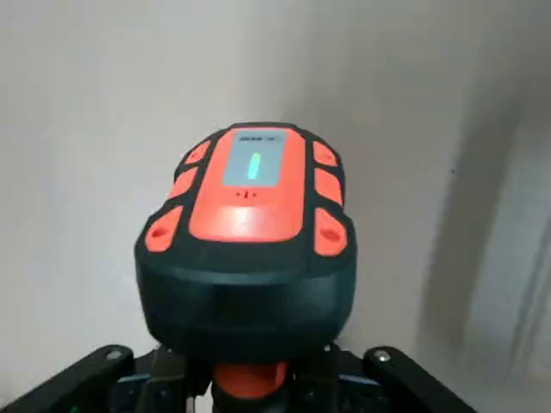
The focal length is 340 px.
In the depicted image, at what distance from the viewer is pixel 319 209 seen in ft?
0.288

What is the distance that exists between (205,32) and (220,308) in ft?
0.992

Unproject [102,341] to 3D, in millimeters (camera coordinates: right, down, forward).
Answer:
(-186, 139, 355)

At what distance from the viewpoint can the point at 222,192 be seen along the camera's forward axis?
0.295 feet

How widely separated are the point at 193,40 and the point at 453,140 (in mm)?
266

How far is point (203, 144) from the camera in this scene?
11.5 centimetres

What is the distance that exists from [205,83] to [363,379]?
28.8cm

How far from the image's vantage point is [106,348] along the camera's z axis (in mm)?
104

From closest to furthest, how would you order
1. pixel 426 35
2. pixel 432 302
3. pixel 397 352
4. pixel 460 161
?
pixel 397 352, pixel 426 35, pixel 460 161, pixel 432 302

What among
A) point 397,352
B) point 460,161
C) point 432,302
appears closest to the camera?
point 397,352

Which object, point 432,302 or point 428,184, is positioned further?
point 432,302

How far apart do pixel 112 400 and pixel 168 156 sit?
0.849 feet

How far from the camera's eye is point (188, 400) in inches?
3.60

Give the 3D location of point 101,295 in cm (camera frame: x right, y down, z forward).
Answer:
(-18.3, 8.8, 34.6)

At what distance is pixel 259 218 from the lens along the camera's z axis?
0.082 meters

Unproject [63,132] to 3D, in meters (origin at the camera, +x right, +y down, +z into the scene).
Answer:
(-0.205, -0.076, 0.317)

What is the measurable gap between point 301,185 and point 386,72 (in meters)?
0.270

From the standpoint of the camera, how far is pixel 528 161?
33.0cm

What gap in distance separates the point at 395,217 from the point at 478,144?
4.22 inches

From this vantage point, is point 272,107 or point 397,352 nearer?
point 397,352

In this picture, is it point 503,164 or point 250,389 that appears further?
point 503,164

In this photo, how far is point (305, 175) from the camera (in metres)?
0.098

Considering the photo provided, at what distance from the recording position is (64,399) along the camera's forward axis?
8.2 centimetres
